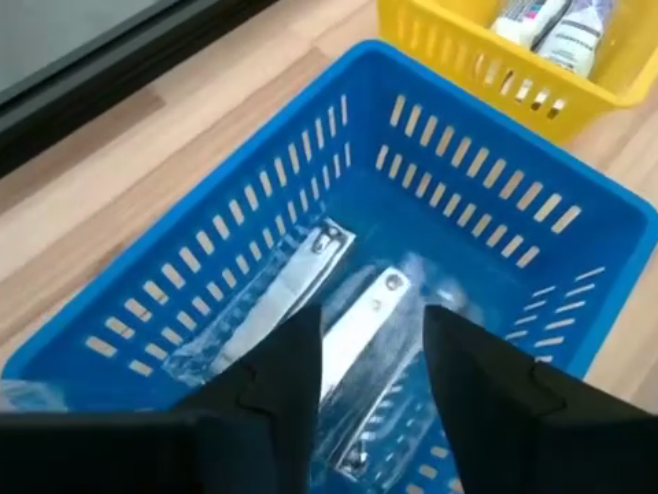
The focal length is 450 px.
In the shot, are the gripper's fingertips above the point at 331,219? no
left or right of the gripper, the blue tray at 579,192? right
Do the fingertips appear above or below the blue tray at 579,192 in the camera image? below
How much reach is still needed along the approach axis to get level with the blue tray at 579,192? about 3.9 cm
